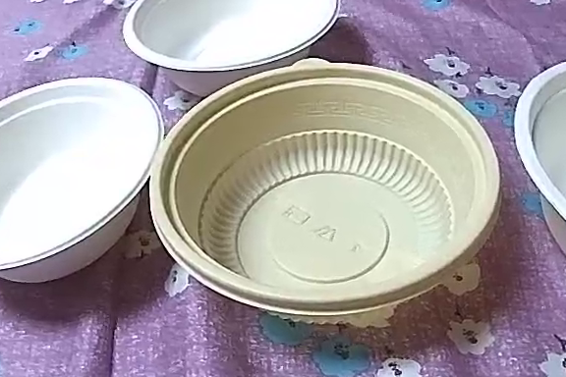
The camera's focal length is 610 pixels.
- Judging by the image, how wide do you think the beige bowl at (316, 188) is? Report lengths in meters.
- 0.138 m
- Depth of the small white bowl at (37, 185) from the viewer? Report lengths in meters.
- 0.298 m
